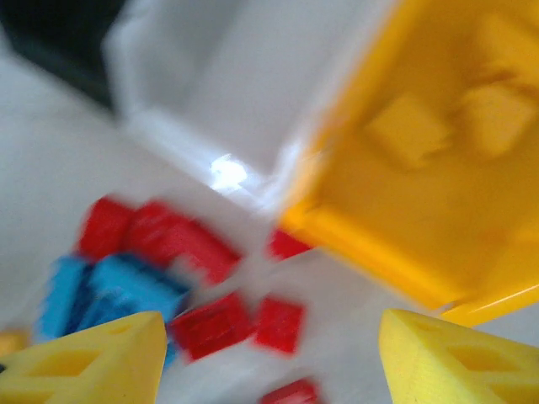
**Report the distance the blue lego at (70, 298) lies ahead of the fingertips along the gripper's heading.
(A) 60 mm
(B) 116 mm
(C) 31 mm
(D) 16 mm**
B

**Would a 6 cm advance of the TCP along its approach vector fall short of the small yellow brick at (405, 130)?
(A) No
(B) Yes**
B

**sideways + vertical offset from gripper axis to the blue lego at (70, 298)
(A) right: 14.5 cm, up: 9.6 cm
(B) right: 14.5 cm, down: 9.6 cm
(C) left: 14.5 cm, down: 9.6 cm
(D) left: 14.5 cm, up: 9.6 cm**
C

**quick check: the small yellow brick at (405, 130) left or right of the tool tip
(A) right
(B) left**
A

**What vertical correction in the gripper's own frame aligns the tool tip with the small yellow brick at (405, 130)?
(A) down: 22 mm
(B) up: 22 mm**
B

